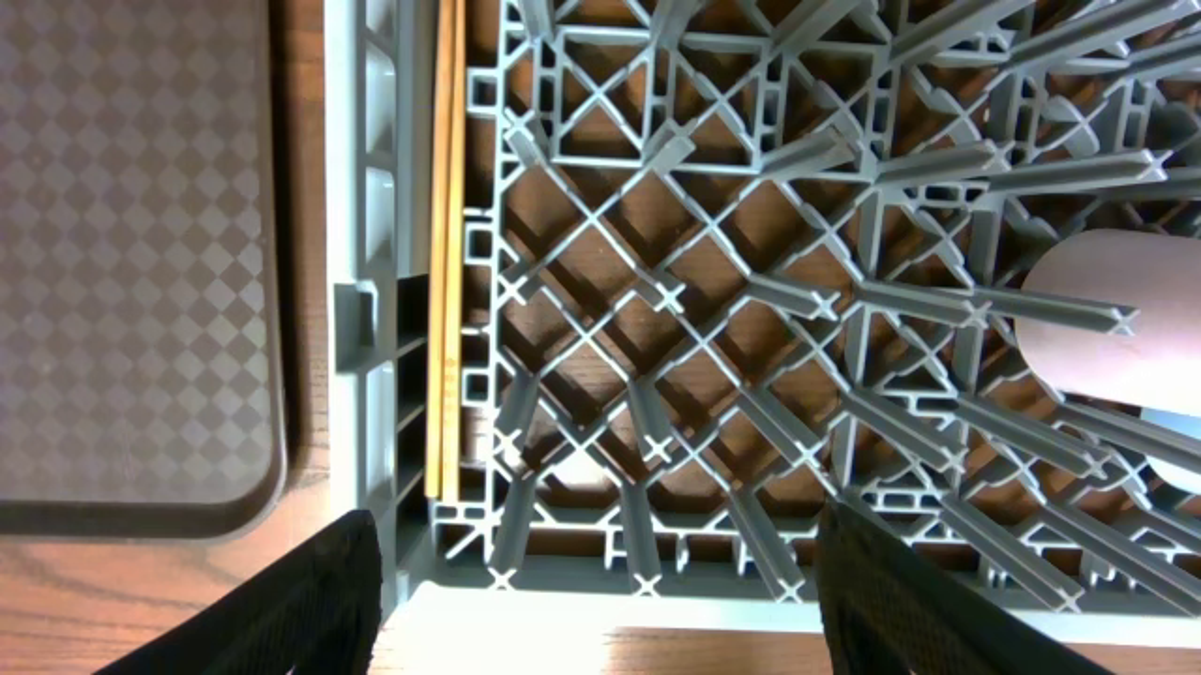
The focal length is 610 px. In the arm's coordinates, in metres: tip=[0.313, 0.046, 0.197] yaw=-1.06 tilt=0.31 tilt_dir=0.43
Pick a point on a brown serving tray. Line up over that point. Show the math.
Brown serving tray: pixel (143, 458)
Where the gripper would land: (585, 354)
Error right in the picture: about -0.223 m
Error up in the picture: about -0.055 m
Picture right, in the arm's axes = (cos(yaw), sin(yaw)) = (cos(-1.06), sin(-1.06)) = (0.489, -0.872)
Picture up, in the arm's axes = (-sin(yaw), cos(yaw)) = (0.872, 0.489)
Move = error right * picture right + error up * picture up = -0.223 * (0.489, -0.872) + (-0.055) * (0.872, 0.489) = (-0.157, 0.168) m
New position = tip + move = (0.313, 0.046) + (-0.157, 0.168) = (0.156, 0.214) m
Distance to move = sqrt((-0.157)^2 + 0.168^2) = 0.230 m
Lined up to begin with (within 0.02 m)? 0.230 >= 0.02, so no
